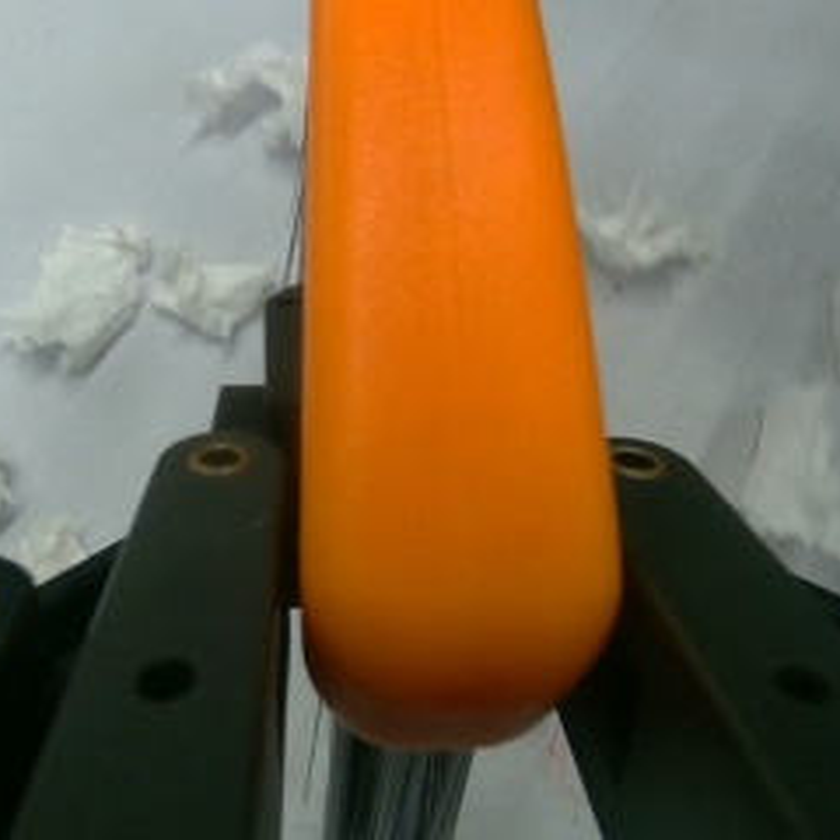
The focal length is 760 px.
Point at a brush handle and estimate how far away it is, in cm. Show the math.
Pixel: (460, 505)
Opposite edges: (306, 374), (593, 374)
Apparent size = 593 - 306 = 287 px
Physical size ≈ 2.7 cm
Distance = focal length * physical size / apparent size = 760 * 2.7 / 287 = 7.1 cm
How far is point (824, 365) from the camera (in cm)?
23.1
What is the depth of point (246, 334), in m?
0.236
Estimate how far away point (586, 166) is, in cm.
27.3
